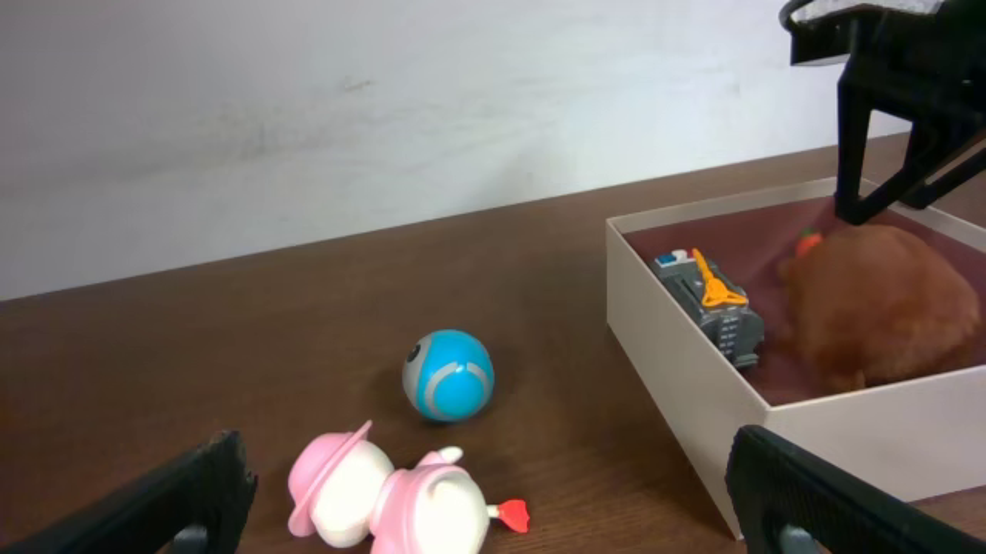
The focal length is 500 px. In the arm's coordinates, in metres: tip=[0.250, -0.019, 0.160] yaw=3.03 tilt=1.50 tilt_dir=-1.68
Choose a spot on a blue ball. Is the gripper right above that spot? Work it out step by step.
Blue ball: pixel (447, 363)
Going straight down, the gripper lands: below the image
Error right in the image ≈ -0.042 m
Error up in the image ≈ 0.169 m
Image right, in the arm's axes = (cos(yaw), sin(yaw)) = (cos(3.03), sin(3.03)) = (-0.994, 0.111)
Image up, in the arm's axes = (-sin(yaw), cos(yaw)) = (-0.111, -0.994)
Move = error right × image right + error up × image up = -0.042 × (-0.994, 0.111) + 0.169 × (-0.111, -0.994) = (0.023, -0.173) m
New position = tip + move = (0.250, -0.019) + (0.023, -0.173) = (0.273, -0.192) m
Distance to move = √(0.023² + (-0.173)²) = 0.175 m
Lined up (within 0.02 m)? 0.175 ≥ 0.02, so no
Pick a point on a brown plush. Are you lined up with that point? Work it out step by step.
Brown plush: pixel (882, 299)
Going straight down, the gripper lands: below the image
Error right in the image ≈ 0.215 m
Error up in the image ≈ 0.177 m
Image right, in the arm's axes = (cos(yaw), sin(yaw)) = (cos(3.03), sin(3.03)) = (-0.994, 0.111)
Image up, in the arm's axes = (-sin(yaw), cos(yaw)) = (-0.111, -0.994)
Move = error right × image right + error up × image up = 0.215 × (-0.994, 0.111) + 0.177 × (-0.111, -0.994) = (-0.233, -0.152) m
New position = tip + move = (0.250, -0.019) + (-0.233, -0.152) = (0.017, -0.171) m
Distance to move = √((-0.233)² + (-0.152)²) = 0.278 m
Lined up (within 0.02 m)? 0.278 ≥ 0.02, so no
